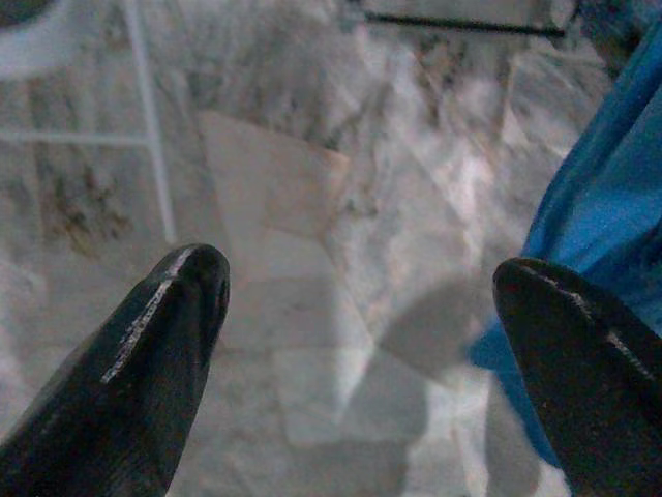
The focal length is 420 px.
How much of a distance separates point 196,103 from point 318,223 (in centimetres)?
36.8

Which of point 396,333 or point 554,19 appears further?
point 554,19

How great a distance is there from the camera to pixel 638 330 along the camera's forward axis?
0.215 feet

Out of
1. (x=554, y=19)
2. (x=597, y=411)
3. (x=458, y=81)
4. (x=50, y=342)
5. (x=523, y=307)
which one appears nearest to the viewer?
(x=597, y=411)

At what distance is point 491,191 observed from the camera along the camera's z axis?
885 mm

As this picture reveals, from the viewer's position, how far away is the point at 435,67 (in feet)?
3.29

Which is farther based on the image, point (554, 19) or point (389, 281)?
point (554, 19)

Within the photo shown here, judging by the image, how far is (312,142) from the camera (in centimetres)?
87.2

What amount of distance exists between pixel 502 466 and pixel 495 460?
1.3 cm

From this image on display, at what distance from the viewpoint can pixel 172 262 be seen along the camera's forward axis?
8.2 centimetres

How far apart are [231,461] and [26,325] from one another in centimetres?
39.3

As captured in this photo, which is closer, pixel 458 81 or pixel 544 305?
pixel 544 305

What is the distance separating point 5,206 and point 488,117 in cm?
99.4

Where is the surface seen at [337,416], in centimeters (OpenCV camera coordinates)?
(0.4, 27.3, 67.5)

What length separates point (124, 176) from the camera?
0.80 m

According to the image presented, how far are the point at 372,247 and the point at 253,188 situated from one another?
0.845 feet

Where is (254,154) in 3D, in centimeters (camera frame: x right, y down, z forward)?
(-16.1, -18.6, 84.4)

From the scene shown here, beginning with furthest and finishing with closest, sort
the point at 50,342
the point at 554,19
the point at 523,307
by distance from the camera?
1. the point at 554,19
2. the point at 50,342
3. the point at 523,307

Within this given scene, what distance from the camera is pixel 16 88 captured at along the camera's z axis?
0.84m

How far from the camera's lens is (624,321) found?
0.07 metres

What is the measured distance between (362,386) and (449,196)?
16.60 inches

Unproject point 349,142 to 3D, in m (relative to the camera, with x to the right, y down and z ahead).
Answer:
(0.030, -0.221, 0.883)

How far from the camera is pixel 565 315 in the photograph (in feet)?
0.24
